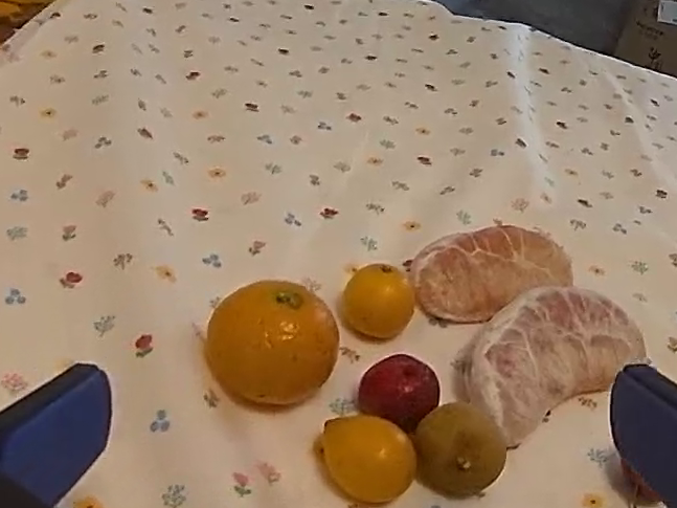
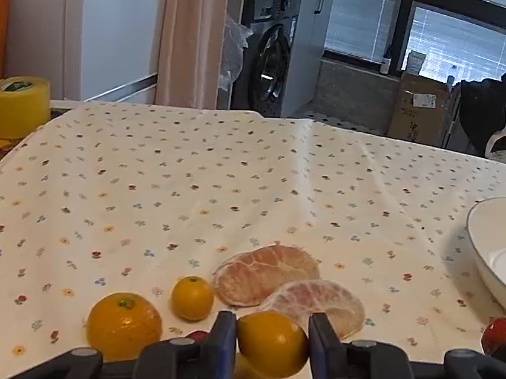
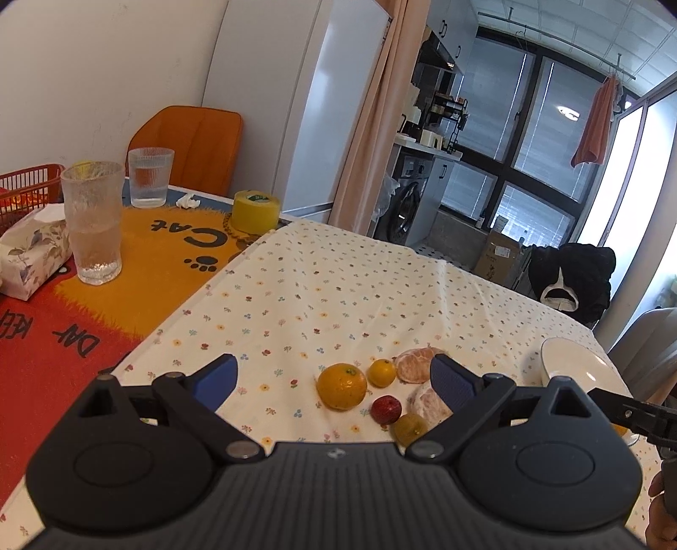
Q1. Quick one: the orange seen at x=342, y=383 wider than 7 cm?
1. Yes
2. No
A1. 2

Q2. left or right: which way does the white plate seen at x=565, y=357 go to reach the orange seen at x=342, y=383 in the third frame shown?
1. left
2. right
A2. 1

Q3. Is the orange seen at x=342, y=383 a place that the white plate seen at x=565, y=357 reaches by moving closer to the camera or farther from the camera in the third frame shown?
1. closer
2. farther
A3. 1

